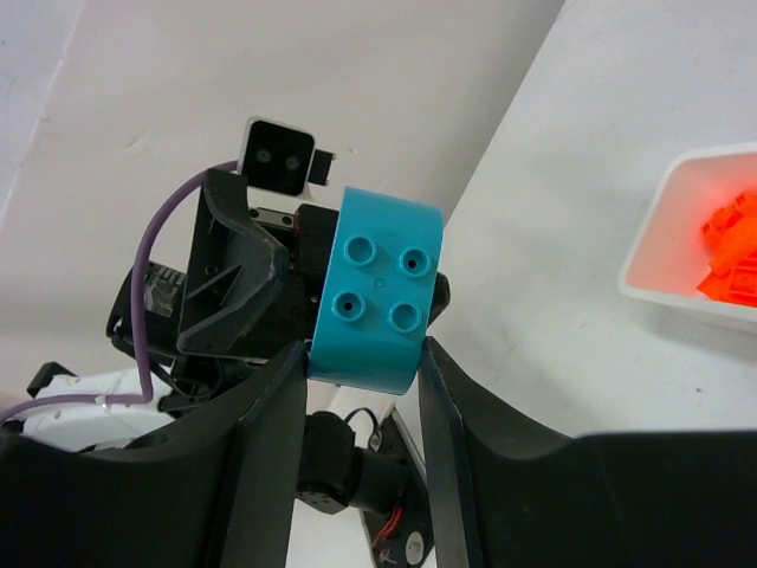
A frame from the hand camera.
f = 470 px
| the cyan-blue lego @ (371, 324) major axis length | 5.6 cm |
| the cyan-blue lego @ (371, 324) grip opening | 3.0 cm |
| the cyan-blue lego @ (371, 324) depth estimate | 13.0 cm |
